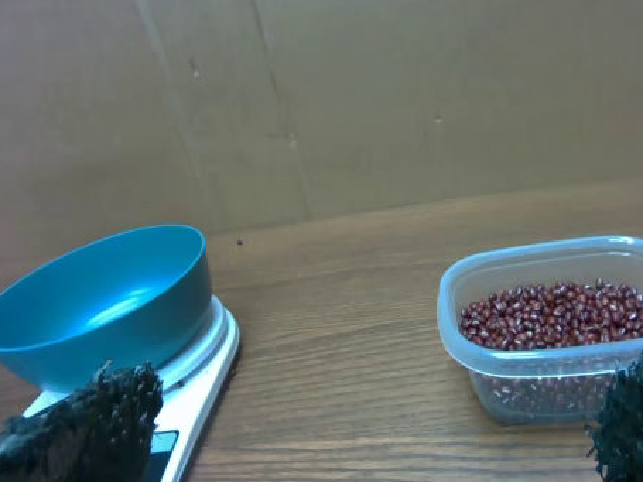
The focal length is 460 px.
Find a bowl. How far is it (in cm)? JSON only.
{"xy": [537, 385], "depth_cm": 25.4}
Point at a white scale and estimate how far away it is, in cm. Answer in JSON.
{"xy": [192, 373], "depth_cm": 35.5}
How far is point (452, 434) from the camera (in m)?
0.295
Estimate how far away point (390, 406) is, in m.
0.324
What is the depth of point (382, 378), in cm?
35.0
